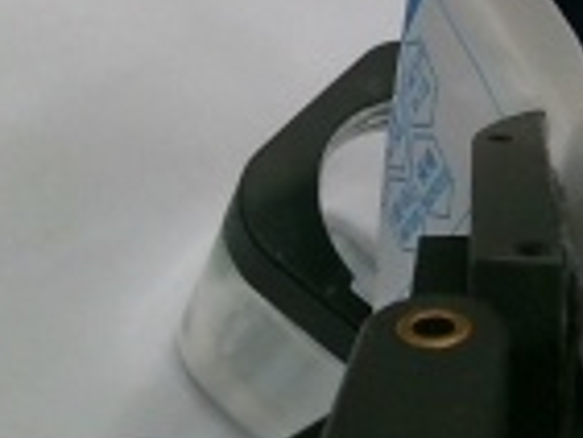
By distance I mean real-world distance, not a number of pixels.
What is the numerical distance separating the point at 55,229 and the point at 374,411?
0.663ft

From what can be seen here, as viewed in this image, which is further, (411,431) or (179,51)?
(179,51)

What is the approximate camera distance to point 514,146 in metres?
0.102

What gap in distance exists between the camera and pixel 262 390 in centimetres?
21.8

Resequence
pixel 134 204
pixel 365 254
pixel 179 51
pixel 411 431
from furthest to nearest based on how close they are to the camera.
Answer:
pixel 179 51
pixel 134 204
pixel 365 254
pixel 411 431

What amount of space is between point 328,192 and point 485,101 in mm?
65

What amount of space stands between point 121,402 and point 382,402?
0.181 m

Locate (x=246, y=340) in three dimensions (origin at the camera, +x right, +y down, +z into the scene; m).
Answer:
(-0.009, 0.027, 0.205)

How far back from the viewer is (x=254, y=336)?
0.658ft

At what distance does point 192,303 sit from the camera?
0.761ft

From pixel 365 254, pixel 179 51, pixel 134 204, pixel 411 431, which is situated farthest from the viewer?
pixel 179 51

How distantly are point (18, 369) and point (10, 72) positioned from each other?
0.089 meters

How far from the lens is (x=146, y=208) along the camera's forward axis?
26.5 centimetres

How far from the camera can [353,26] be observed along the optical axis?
1.049 feet

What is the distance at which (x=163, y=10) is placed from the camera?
0.990 feet

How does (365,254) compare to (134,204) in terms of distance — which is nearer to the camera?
(365,254)

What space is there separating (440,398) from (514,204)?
3.0 cm

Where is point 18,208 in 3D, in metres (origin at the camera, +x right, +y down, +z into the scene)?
(-0.069, -0.003, 0.257)

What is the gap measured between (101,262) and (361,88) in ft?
0.307

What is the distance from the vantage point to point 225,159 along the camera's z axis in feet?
0.917

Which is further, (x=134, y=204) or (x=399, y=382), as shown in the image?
(x=134, y=204)

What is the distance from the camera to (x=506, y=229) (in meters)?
0.084

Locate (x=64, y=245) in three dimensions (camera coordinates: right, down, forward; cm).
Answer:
(-5.7, 0.7, 25.4)
